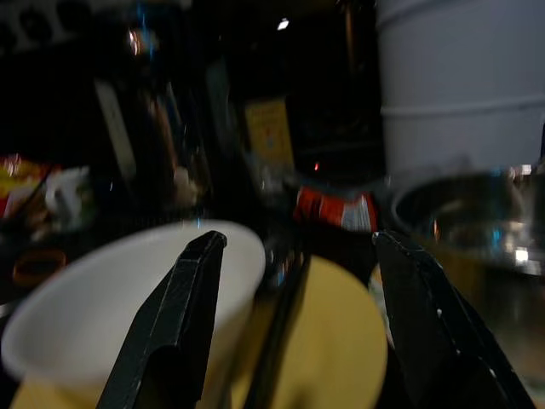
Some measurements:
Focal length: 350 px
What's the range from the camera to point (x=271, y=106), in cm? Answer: Roughly 51.3 cm.
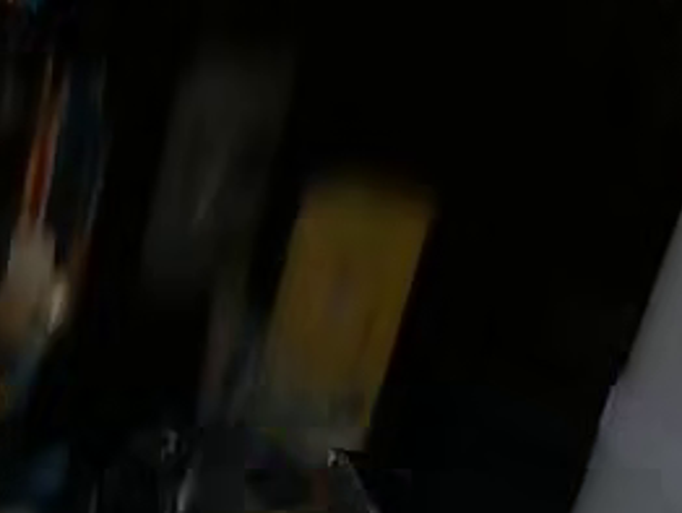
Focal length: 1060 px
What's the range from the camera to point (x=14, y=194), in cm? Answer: Roughly 45.6 cm.
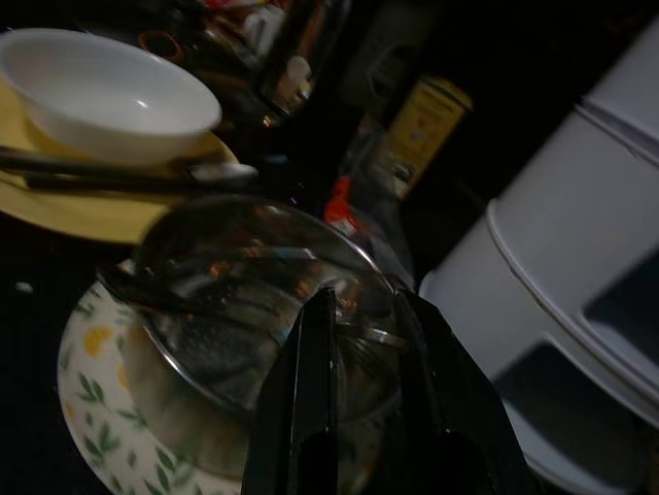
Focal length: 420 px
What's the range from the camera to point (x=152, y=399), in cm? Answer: Roughly 18.9 cm.
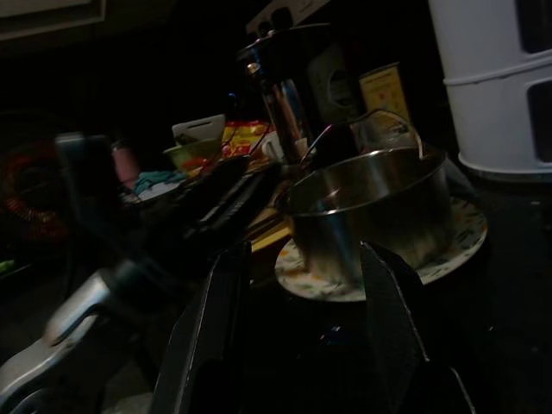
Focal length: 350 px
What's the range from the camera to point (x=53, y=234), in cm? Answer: Roughly 78.6 cm.
